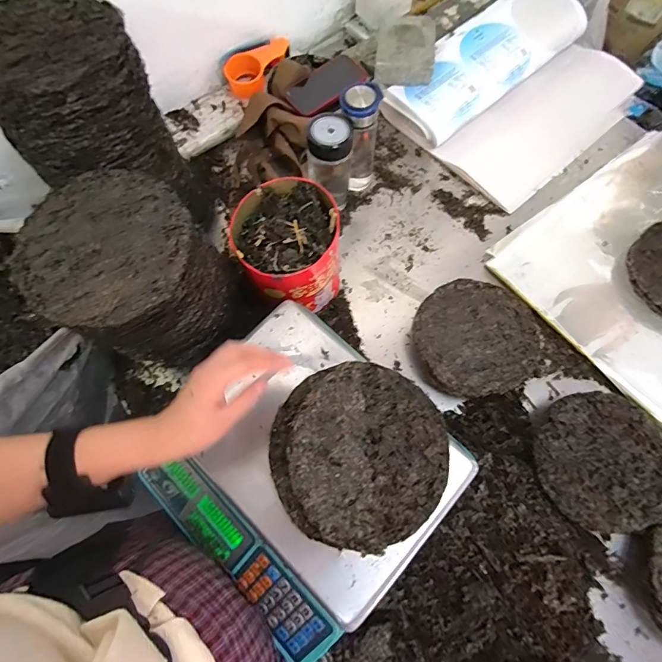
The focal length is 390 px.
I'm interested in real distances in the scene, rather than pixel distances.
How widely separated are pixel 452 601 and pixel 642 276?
610mm

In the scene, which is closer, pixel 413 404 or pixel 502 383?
pixel 413 404

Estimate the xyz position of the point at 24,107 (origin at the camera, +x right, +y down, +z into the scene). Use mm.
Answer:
(-367, -267, 470)

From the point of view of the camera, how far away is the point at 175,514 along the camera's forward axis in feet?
1.70

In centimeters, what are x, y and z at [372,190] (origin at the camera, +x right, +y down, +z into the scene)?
(8.7, -29.1, 81.5)

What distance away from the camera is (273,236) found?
23.68 inches

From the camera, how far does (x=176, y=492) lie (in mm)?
521

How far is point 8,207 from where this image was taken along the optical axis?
0.76 m

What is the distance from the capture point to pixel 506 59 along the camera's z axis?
84.4 cm

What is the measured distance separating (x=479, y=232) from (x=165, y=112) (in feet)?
2.32

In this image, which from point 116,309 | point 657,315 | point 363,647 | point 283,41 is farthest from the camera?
point 283,41

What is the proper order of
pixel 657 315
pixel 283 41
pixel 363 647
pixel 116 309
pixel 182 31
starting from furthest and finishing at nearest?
pixel 283 41 > pixel 182 31 > pixel 657 315 > pixel 363 647 > pixel 116 309

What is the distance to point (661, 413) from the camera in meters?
0.63

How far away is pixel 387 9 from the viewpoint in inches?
36.05

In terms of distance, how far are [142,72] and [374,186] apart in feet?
1.47

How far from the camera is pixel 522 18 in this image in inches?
34.95

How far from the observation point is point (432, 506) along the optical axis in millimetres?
426

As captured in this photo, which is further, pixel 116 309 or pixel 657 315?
pixel 657 315

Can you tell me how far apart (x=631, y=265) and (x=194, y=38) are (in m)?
0.93

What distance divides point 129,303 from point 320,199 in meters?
0.32

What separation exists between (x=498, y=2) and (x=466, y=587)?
1189 millimetres

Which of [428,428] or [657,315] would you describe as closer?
[428,428]

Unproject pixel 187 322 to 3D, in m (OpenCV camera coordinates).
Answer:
(-0.188, -0.010, 0.514)
